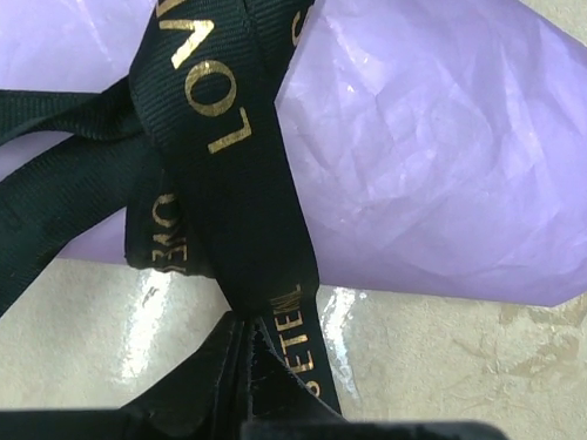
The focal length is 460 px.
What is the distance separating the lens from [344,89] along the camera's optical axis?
0.104 metres

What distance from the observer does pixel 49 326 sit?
15.3 cm

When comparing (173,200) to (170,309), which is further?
(170,309)

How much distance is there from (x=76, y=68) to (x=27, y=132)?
16mm

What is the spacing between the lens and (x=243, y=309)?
0.124m

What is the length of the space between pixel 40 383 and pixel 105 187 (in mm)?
103

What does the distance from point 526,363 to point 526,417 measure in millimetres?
22

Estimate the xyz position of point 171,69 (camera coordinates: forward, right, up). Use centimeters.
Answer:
(8.4, -2.2, 2.8)

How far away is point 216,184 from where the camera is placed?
3.81 inches

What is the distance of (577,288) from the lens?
0.139 meters

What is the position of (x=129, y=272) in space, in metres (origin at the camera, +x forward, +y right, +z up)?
(0.153, -0.056, -0.018)

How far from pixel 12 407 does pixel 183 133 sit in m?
0.134

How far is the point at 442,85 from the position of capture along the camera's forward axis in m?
0.110

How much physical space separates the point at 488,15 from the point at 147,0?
81mm

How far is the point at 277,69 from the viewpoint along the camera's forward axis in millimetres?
93

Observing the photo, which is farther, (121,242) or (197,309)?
(197,309)

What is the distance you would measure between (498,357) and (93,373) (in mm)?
146

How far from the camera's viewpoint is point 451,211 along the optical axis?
0.386 feet

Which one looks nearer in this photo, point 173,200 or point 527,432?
point 173,200

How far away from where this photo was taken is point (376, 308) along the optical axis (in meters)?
0.161

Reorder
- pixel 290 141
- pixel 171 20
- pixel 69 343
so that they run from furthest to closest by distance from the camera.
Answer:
pixel 69 343, pixel 290 141, pixel 171 20

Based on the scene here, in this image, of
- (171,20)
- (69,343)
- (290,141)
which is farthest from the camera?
(69,343)

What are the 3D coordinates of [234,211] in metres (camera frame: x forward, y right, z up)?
(0.102, -0.013, 0.002)
